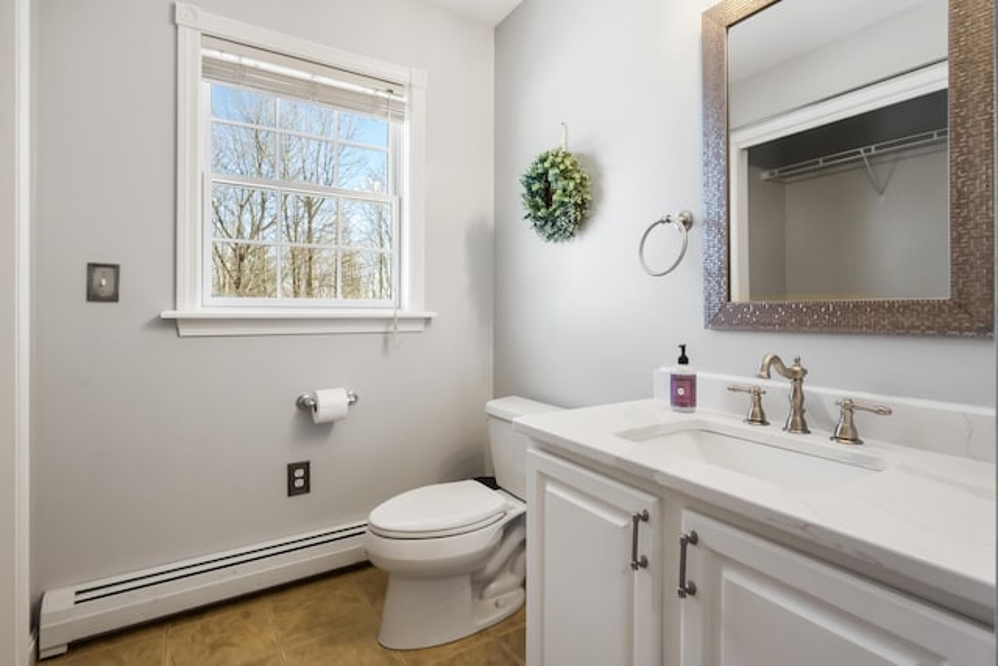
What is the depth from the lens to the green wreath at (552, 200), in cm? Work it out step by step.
Opposite edges: (556, 147), (556, 242)
True span across the line of sight ~ 36.3 cm
Apparent span = 242 - 147 = 95 px
Focal length ~ 490 px
Depth = focal length * true span / apparent span = 490 * 36.3 / 95 = 187.2 cm
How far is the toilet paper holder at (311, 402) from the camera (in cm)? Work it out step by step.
Opposite edges: (295, 403), (358, 397)
True span across the line of sight ~ 25.4 cm
Apparent span = sqrt((358 - 295)**2 + (403 - 397)**2) = 63 px
Depth = focal length * true span / apparent span = 490 * 25.4 / 63 = 197.6 cm
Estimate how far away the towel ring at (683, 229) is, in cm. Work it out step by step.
Opposite edges: (665, 214), (664, 276)
True span across the line of sight ~ 18.8 cm
Apparent span = sqrt((665 - 664)**2 + (276 - 214)**2) = 62 px
Depth = focal length * true span / apparent span = 490 * 18.8 / 62 = 148.6 cm
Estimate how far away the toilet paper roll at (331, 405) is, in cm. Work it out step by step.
Opposite edges: (314, 405), (349, 405)
True span across the line of sight ~ 13.9 cm
Apparent span = 349 - 314 = 35 px
Depth = focal length * true span / apparent span = 490 * 13.9 / 35 = 194.6 cm
